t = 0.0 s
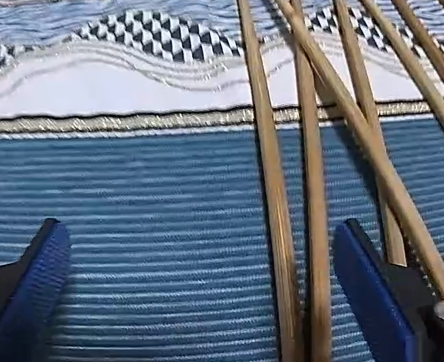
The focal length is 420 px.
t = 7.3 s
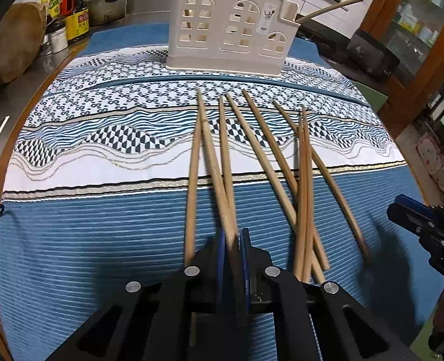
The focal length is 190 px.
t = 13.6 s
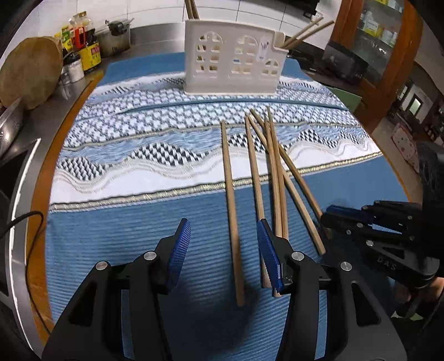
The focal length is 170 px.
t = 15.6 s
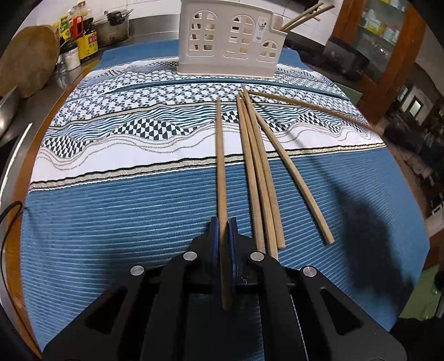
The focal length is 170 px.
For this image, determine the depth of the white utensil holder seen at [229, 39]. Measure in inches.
Relative to the camera, the white utensil holder seen at [229, 39] sits at a depth of 8.2 in.
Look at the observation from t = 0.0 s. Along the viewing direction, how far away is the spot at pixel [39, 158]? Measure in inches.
The spot at pixel [39, 158] appears at a camera distance of 6.9 in.
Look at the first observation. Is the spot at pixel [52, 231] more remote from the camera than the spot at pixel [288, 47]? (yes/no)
No
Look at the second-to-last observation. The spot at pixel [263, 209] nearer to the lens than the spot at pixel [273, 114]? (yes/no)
Yes
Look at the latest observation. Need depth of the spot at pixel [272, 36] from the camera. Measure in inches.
As far as I can tell, the spot at pixel [272, 36] is 8.4 in from the camera.
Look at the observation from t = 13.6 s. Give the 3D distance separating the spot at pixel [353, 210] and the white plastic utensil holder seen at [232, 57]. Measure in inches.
The vector from the spot at pixel [353, 210] to the white plastic utensil holder seen at [232, 57] has a length of 11.2 in.
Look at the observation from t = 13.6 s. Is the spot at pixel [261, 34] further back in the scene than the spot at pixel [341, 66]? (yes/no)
No
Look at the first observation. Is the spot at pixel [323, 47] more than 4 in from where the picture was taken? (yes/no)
Yes
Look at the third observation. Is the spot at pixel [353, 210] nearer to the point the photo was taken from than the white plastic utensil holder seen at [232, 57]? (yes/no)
Yes
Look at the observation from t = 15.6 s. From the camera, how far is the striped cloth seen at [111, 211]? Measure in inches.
Measured from the camera, the striped cloth seen at [111, 211] is 4.7 in away.
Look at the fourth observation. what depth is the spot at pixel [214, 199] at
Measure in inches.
Along the camera's viewing axis, the spot at pixel [214, 199] is 5.6 in out.
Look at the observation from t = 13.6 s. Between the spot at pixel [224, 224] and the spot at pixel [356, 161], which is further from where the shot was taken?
Checking the spot at pixel [356, 161] against the spot at pixel [224, 224], the farther from the camera turns out to be the spot at pixel [356, 161].
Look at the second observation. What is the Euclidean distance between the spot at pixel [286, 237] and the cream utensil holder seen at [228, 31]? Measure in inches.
A straight line from the spot at pixel [286, 237] to the cream utensil holder seen at [228, 31] would be 10.4 in long.
